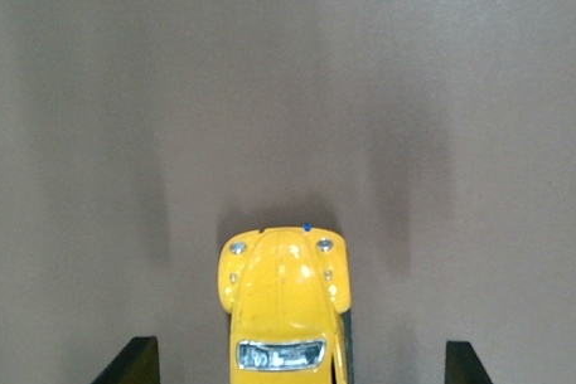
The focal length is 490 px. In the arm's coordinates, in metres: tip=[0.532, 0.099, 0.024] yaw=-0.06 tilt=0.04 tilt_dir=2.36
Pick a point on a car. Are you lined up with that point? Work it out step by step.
Car: at (289, 354)
Going straight down, the gripper lands at: (306, 349)
Offset right in the picture ≈ -0.006 m
Offset up in the picture ≈ -0.001 m
Picture right, in the arm's axes = (cos(yaw), sin(yaw)) = (cos(-0.06), sin(-0.06)) = (0.998, -0.060)
Picture up, in the arm's axes = (-sin(yaw), cos(yaw)) = (0.060, 0.998)
Move = offset right × picture right + offset up × picture up = -0.006 × (0.998, -0.060) + (-0.001) × (0.060, 0.998) = (-0.006, -0.001) m
New position = tip + move = (0.532, 0.099) + (-0.006, -0.001) = (0.526, 0.098) m
Length of the move = √((-0.006)² + (-0.001)²) = 0.006 m
Lined up (within 0.02 m)? 0.006 < 0.02, so yes
